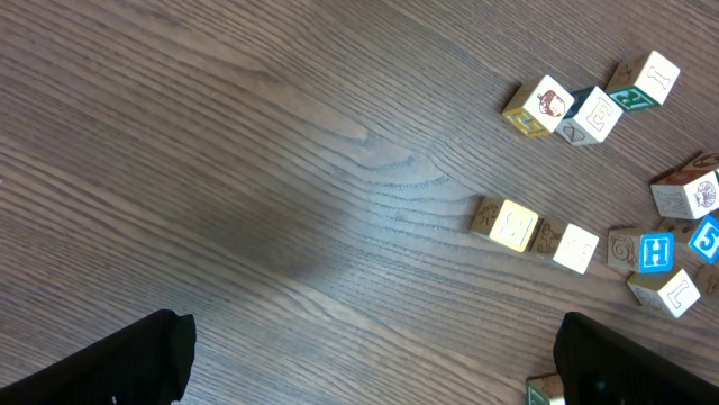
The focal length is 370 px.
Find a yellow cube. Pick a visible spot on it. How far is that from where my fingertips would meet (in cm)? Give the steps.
Where the fingertips would meet: at (357, 332), depth ≈ 9.5 cm
Yellow cube: at (506, 221), depth ≈ 26.1 cm
Ahead = object depth − fingertip depth = 26.1 − 9.5 = 16.6 cm
Right of the fingertips ≈ 10.5 cm
Down from the fingertips ≈ -2.1 cm
Total distance = √(ahead² + right² + down²) = √(16.6² + 10.5² + (-2.1)²) = 19.8 cm
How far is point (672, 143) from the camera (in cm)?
31.9
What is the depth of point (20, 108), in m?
0.230
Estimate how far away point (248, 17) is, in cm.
25.0
